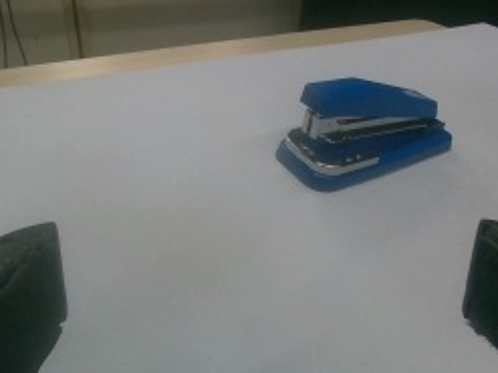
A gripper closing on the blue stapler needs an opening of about 6.7 centimeters.
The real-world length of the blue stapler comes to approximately 11.7 centimeters.
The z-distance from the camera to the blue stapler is 29.4 centimeters.
